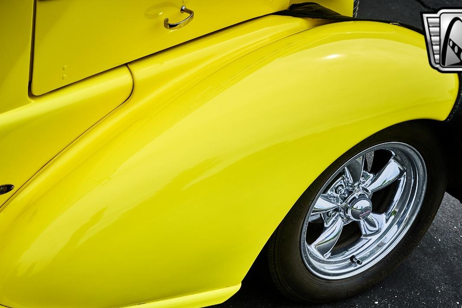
Input: How far is it from the wheel arch located at (x=201, y=169) over to the black tire located at (x=352, y=285) (centimetres)?
Output: 74cm.
Input: Which of the wheel arch located at (x=201, y=169) and the black tire located at (x=352, y=285) is at the front, depth-wise?
Output: The wheel arch.
